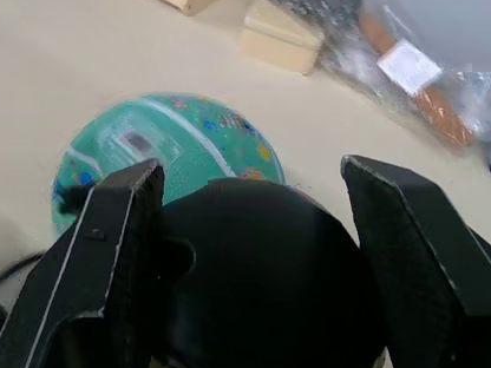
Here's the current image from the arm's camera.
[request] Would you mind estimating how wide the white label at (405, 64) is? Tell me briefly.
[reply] Width-wise, the white label at (405, 64) comes in at 6.3 centimeters.
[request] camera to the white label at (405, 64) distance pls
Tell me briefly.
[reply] The white label at (405, 64) lies at roughly 56.2 centimeters from the camera.
